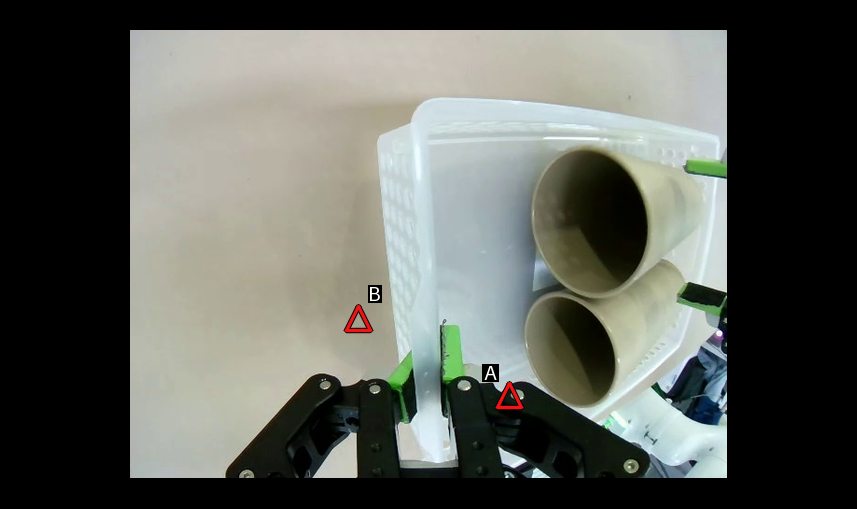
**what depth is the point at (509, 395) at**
3.7 inches

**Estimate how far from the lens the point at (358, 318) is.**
8.4 inches

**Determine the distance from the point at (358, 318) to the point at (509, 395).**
5.4 inches

